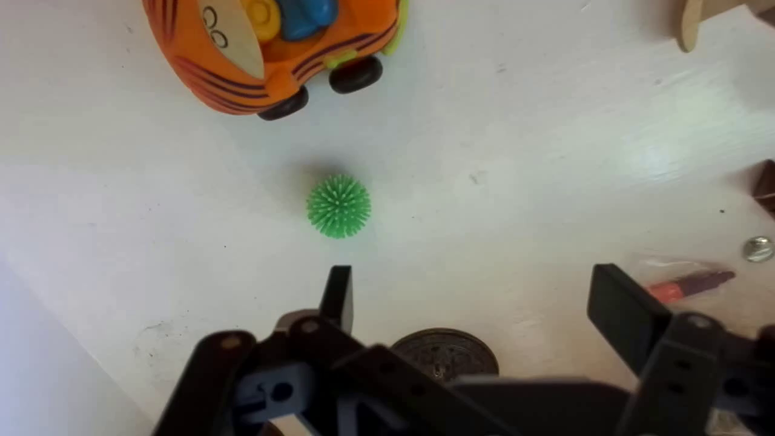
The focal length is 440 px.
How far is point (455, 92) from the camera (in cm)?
25.4
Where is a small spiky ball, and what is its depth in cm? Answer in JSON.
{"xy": [337, 201], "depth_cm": 25.6}
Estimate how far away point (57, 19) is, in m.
0.240
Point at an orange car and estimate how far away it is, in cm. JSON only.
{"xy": [246, 64], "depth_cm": 19.0}
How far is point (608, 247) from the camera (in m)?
0.297
